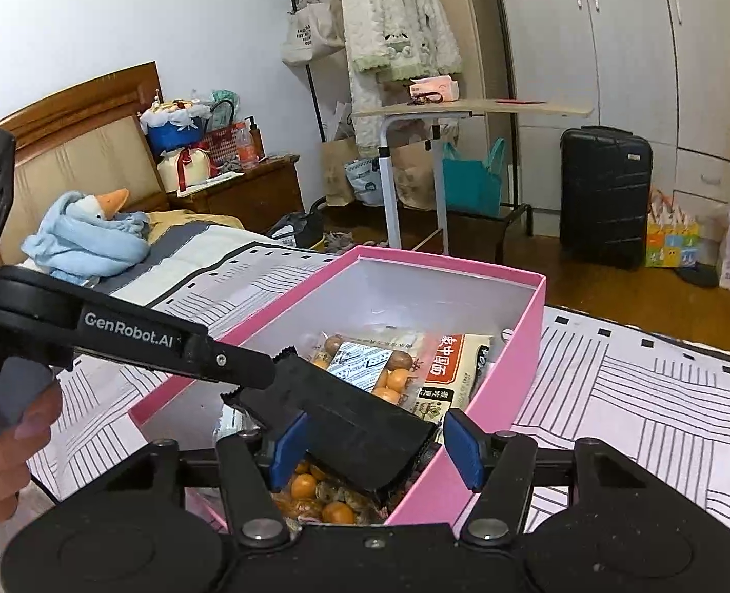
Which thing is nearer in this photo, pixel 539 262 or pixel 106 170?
pixel 106 170

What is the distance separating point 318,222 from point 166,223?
1.654 ft

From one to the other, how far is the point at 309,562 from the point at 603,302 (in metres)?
1.360

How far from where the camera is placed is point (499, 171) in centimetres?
144.1

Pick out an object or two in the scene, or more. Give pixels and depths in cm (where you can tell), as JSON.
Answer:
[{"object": "plush duck", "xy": [87, 228], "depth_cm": 76.7}, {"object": "side table", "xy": [472, 110], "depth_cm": 76.6}, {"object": "pink box", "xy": [529, 336]}, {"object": "packet", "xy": [349, 423], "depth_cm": 19.1}]

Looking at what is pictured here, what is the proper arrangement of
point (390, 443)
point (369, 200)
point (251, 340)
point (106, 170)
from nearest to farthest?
point (390, 443) < point (251, 340) < point (106, 170) < point (369, 200)

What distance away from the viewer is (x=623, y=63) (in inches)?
40.49

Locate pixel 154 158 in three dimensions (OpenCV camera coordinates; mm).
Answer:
(-758, -518, 1176)

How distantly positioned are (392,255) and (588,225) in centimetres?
124.1

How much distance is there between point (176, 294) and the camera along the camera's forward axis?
0.668m

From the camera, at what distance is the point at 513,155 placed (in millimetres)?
1323

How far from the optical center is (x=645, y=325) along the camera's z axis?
992 mm

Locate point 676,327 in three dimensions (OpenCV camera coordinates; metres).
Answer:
(1.029, 0.071, 0.953)

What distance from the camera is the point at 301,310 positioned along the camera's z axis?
0.361 meters

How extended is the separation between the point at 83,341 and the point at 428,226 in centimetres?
155.3

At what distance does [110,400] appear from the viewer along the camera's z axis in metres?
0.397

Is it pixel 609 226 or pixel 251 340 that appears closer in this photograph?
pixel 251 340

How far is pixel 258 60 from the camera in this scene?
149.0 cm
